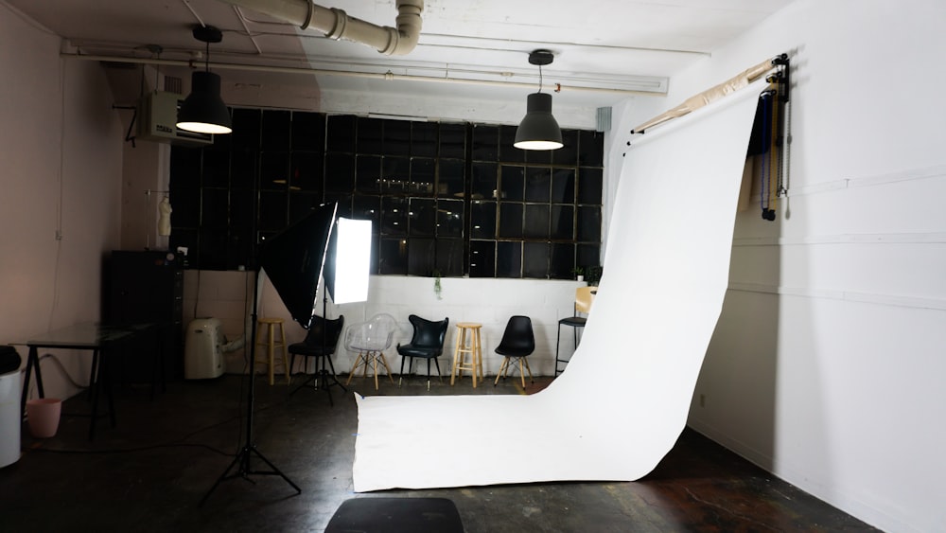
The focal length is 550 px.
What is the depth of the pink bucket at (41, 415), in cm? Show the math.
Endpoints: (44, 398), (44, 438)
Actual size ≈ 28.0 cm
Apparent size = 438 - 398 = 40 px
Depth = focal length · actual size / apparent size = 550 · 28.0 / 40 = 385.0 cm
